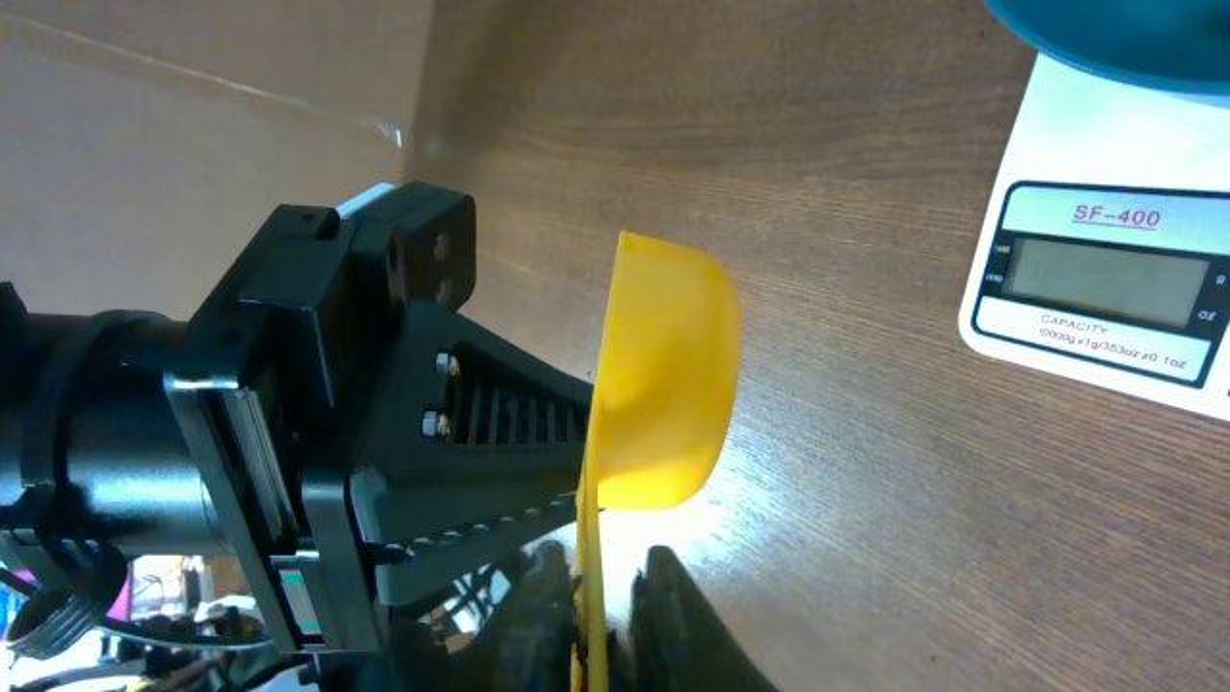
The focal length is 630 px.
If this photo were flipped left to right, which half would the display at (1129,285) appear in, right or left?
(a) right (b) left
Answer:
b
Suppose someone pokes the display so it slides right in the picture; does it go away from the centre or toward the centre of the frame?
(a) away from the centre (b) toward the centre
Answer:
a
